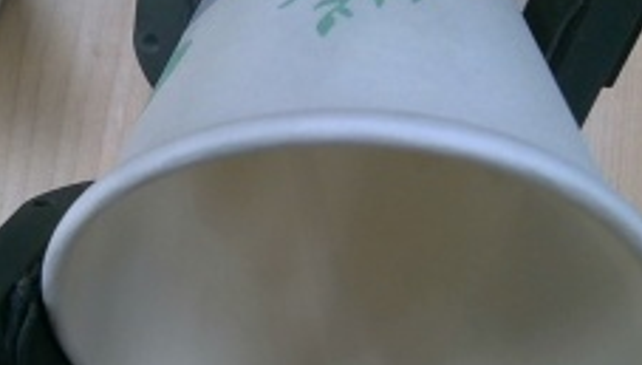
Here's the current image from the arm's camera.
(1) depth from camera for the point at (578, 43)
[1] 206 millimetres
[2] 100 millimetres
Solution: 2
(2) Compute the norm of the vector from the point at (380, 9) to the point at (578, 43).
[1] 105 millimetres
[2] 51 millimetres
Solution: 2
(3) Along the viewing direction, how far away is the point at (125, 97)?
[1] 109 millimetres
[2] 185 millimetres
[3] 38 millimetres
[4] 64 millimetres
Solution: 2
